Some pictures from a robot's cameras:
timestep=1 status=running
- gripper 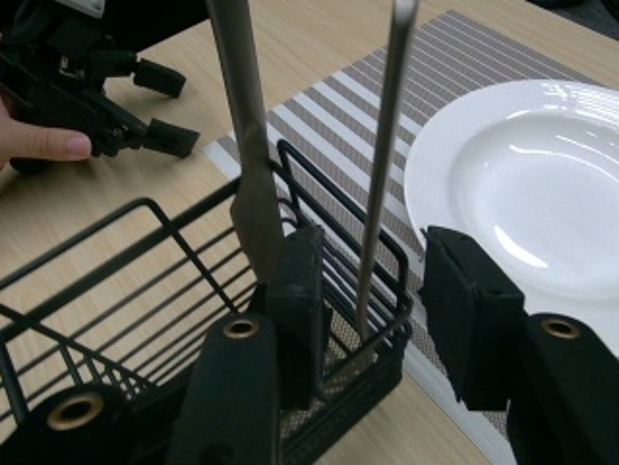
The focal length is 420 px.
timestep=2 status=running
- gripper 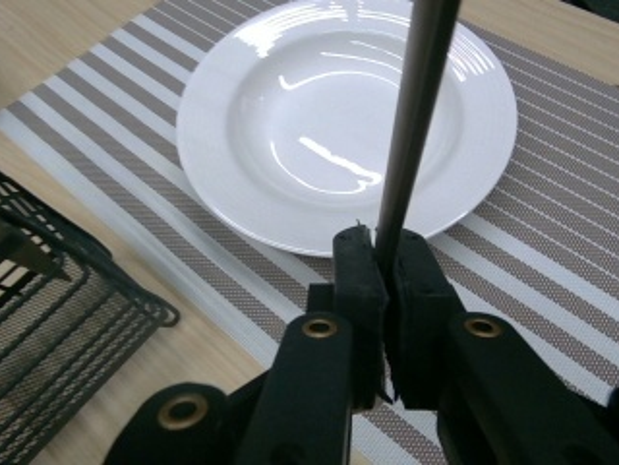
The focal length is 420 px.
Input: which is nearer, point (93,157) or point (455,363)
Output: Point (455,363)
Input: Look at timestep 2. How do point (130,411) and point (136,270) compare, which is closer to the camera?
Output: Point (130,411)
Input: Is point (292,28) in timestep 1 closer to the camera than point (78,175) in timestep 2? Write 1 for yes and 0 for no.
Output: 0
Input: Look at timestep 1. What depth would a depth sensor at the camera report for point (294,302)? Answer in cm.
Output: Around 7.3 centimetres
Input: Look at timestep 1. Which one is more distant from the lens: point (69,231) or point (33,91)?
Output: Point (69,231)
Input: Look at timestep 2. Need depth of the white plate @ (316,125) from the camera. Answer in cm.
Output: Around 29.1 centimetres
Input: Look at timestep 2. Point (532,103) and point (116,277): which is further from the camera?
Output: Point (532,103)
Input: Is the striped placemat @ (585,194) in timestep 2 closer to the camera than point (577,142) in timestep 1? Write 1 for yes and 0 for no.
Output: 1
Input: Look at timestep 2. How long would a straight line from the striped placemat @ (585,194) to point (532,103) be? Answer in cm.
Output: Around 7.8 centimetres
